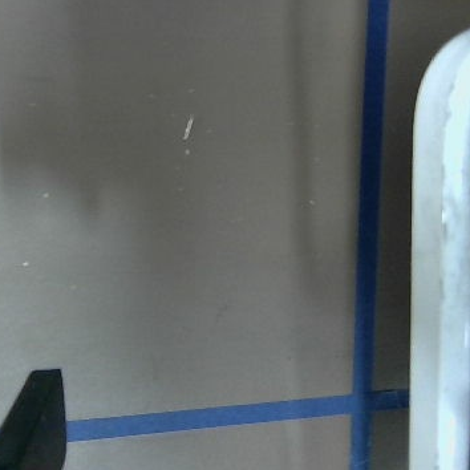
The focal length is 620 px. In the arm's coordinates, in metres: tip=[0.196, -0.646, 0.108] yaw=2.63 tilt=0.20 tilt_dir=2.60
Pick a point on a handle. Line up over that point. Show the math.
Handle: at (440, 236)
Going straight down, the gripper lands at: (178, 262)
Error right in the image ≈ 0.038 m
Error up in the image ≈ 0.041 m
Image right, in the arm's axes = (cos(yaw), sin(yaw)) = (cos(2.63), sin(2.63)) = (-0.872, 0.490)
Image up, in the arm's axes = (-sin(yaw), cos(yaw)) = (-0.490, -0.872)
Move = error right · image right + error up · image up = 0.038 · (-0.872, 0.490) + 0.041 · (-0.490, -0.872) = (-0.053, -0.017) m
New position = tip + move = (0.196, -0.646) + (-0.053, -0.017) = (0.143, -0.663) m
Distance to move = √((-0.053)² + (-0.017)²) = 0.056 m
Already lined up (within 0.02 m)? 0.056 ≥ 0.02, so no
